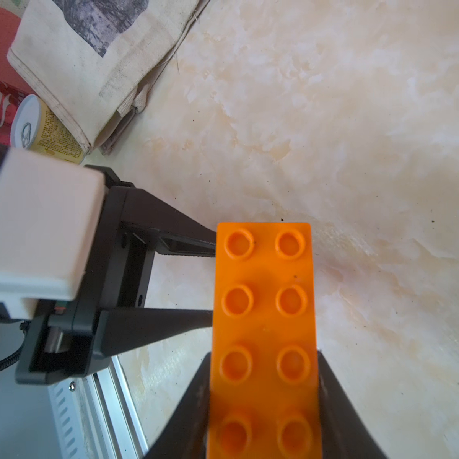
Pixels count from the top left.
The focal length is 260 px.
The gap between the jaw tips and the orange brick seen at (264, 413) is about 28 millimetres.
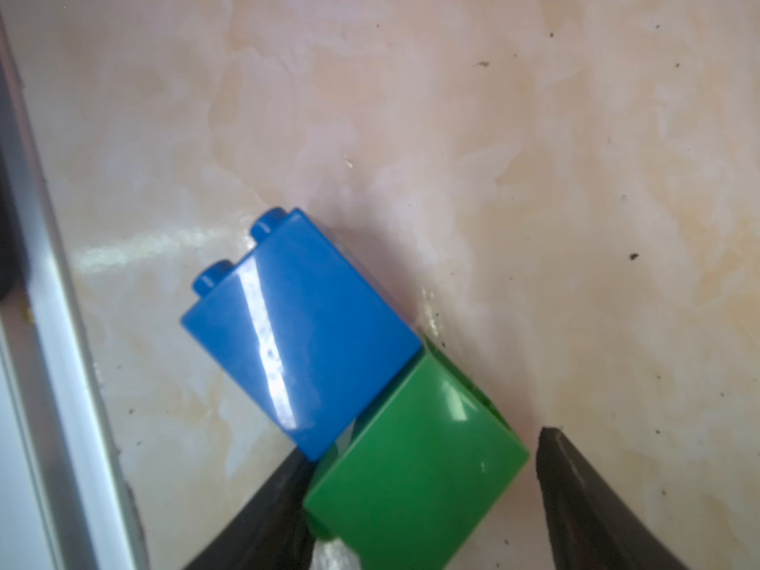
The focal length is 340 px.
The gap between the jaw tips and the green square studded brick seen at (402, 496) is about 27 millimetres.
